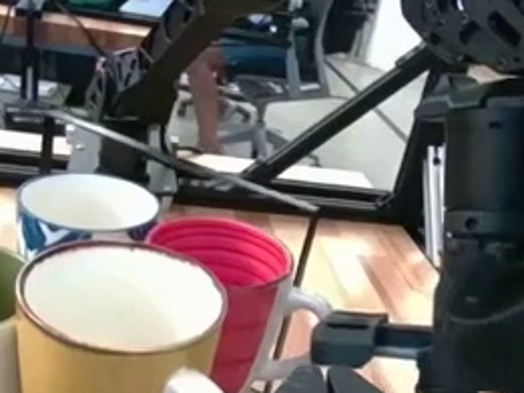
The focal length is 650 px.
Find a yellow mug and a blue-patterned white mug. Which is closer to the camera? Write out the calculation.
Yellow mug: pixel (121, 301), depth ~ 31.2 cm
Blue-patterned white mug: pixel (77, 207), depth ~ 39.1 cm
Depths: 31.2 < 39.1
Closer to the camera: yellow mug
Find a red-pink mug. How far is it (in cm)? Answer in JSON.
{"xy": [247, 257], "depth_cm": 39.1}
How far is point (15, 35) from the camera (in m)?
1.623
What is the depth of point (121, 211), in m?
0.400
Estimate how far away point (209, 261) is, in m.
0.397
